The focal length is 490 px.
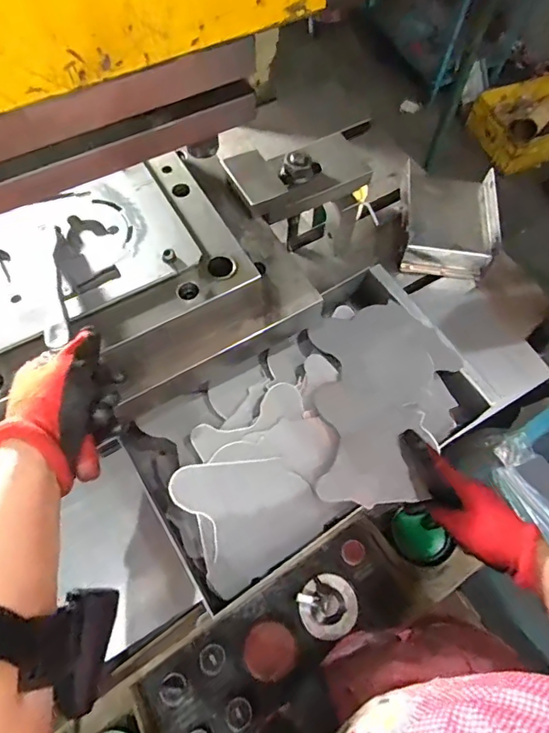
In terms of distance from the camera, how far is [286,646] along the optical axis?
56.0cm

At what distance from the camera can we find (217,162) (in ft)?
1.922

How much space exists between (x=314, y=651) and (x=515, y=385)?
0.430 meters

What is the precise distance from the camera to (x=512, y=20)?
195.4 cm

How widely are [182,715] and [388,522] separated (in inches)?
12.22

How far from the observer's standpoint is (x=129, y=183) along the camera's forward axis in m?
0.530

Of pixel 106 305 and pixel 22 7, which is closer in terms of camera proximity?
pixel 22 7

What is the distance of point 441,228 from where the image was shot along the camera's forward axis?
0.699m

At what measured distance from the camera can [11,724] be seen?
0.273 meters

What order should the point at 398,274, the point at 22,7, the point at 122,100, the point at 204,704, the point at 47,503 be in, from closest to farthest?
the point at 22,7, the point at 122,100, the point at 47,503, the point at 204,704, the point at 398,274

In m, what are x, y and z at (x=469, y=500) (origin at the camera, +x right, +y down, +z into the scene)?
(0.191, 0.130, 0.481)

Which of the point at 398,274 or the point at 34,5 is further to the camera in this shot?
the point at 398,274

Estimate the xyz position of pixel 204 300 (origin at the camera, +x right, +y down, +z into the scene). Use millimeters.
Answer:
(-67, -65, 475)

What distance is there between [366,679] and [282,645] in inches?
5.54

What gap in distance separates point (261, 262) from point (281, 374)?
14.1 centimetres

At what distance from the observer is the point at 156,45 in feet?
0.503

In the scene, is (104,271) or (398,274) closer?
(104,271)

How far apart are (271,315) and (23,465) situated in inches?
10.92

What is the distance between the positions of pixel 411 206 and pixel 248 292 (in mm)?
324

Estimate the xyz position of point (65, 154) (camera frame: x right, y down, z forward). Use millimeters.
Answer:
(-122, -124, 284)

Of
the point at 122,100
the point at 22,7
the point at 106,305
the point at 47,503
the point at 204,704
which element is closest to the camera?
the point at 22,7

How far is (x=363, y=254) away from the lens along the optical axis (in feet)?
2.310

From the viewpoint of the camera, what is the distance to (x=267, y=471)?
559mm
